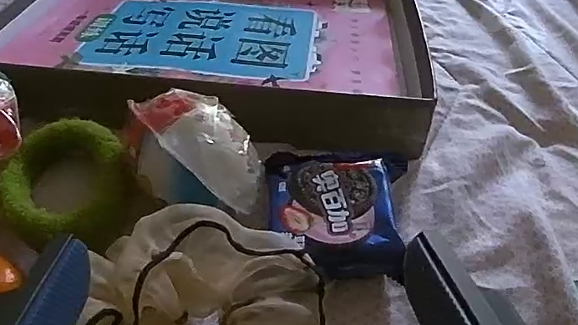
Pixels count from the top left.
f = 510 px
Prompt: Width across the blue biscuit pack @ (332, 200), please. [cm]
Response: around 5.1 cm

